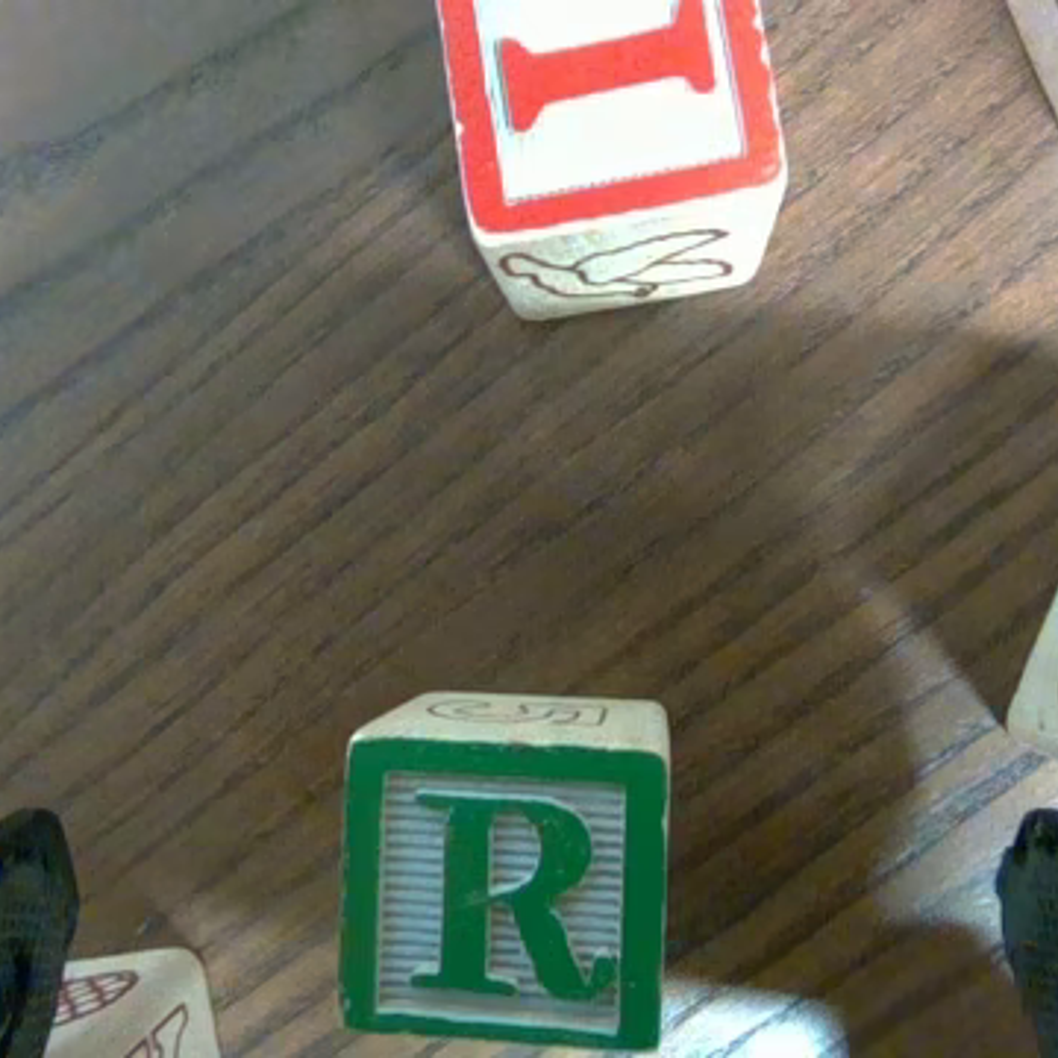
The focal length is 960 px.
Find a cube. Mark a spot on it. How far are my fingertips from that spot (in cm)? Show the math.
Where the fingertips would meet: at (517, 868), depth ≈ 9.5 cm
Cube: at (504, 783), depth ≈ 8.5 cm
Ahead = object depth − fingertip depth = 8.5 − 9.5 = -1.0 cm
Right of the fingertips ≈ -0.1 cm
Down from the fingertips ≈ -1.1 cm
Distance = √(ahead² + right² + down²) = √((-1.0)² + (-0.1)² + (-1.1)²) = 1.5 cm
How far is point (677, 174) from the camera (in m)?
0.088
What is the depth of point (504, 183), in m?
0.090
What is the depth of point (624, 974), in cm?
8.3
